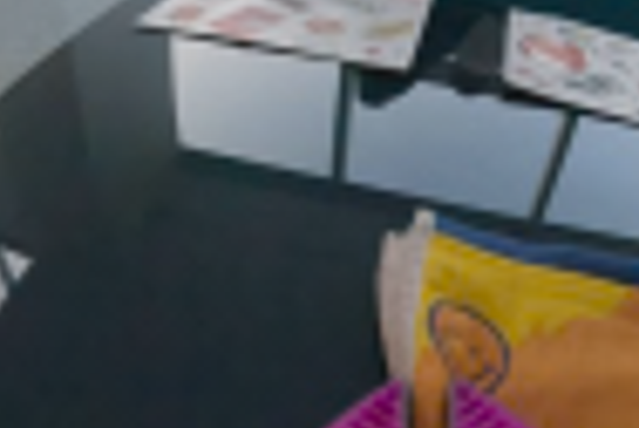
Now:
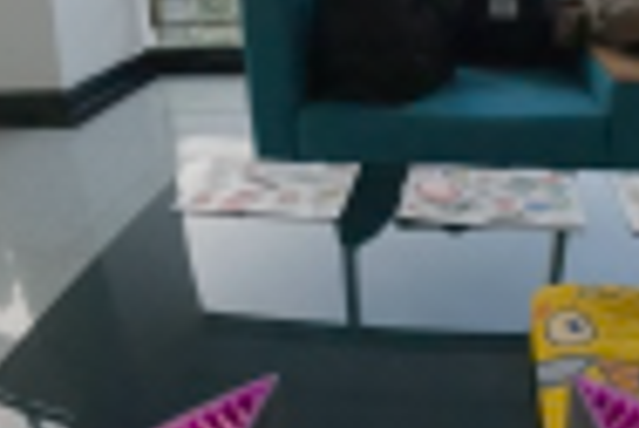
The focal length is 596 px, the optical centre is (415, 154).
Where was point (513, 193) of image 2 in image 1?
out of view
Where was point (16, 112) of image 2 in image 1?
out of view
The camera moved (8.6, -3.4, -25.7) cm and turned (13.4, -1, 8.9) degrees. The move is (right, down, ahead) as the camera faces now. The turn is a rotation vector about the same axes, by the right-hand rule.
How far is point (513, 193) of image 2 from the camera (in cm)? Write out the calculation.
In image 1: out of view, so can't triangulate
Estimated depth ~ 71.3 cm
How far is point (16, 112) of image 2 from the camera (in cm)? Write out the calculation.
In image 1: out of view, so can't triangulate
Estimated depth ~ 251.0 cm
